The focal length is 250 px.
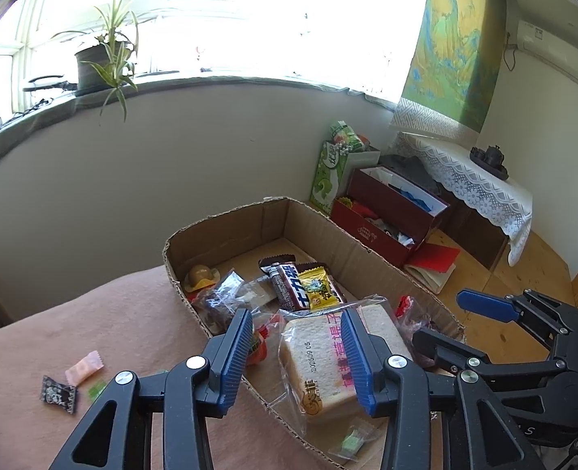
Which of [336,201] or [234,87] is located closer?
[234,87]

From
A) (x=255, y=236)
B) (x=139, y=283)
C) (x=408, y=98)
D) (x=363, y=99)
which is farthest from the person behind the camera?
(x=408, y=98)

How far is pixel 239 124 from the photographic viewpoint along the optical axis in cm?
60.9

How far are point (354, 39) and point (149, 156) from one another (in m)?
1.691

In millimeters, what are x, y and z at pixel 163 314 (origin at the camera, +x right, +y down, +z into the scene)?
(-127, 77, 220)

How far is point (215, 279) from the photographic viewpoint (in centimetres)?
24.1

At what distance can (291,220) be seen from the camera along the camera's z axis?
0.317m

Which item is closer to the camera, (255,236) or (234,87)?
(255,236)

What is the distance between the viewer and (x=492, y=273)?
31.03 inches

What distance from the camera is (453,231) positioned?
116.4 cm

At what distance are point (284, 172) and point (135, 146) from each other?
467 mm

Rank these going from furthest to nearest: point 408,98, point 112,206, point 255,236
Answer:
point 408,98 > point 112,206 > point 255,236

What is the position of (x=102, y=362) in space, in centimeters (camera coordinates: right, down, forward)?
(-17.7, 11.5, 16.2)

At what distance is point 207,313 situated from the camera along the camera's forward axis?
202 mm

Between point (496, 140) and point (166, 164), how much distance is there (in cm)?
227.3

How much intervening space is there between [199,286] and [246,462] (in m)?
0.164

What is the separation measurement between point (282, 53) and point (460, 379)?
5.366 ft

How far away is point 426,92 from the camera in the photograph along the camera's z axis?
89.1 centimetres

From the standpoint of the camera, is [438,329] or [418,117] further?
[418,117]

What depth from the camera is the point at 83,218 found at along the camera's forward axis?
0.463m

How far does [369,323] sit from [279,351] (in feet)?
0.264

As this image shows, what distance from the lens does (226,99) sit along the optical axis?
1.785 ft

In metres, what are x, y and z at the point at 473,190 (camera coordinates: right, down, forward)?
(0.724, -0.189, 0.783)
